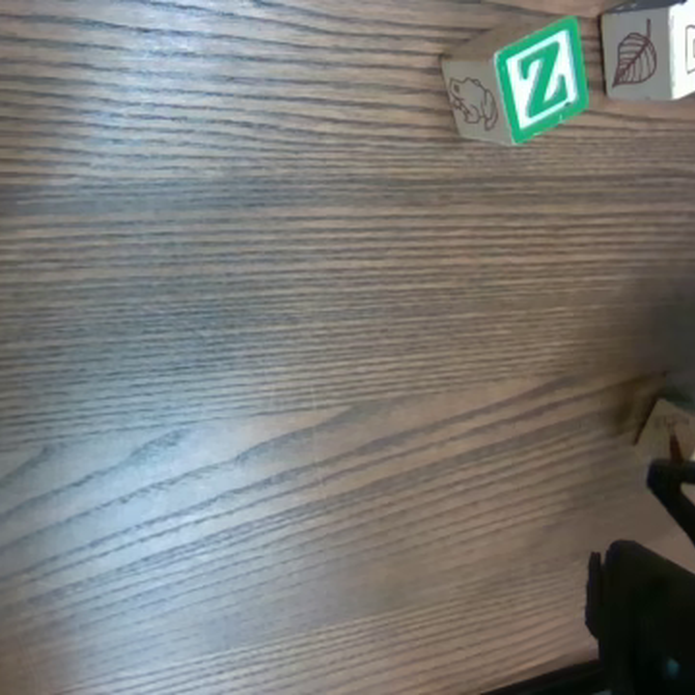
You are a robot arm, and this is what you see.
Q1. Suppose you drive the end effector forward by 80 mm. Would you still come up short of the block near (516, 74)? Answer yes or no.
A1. Yes.

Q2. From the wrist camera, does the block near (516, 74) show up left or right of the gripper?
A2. It's right for the block near (516, 74).

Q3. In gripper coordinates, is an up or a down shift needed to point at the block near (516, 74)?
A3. Move up.

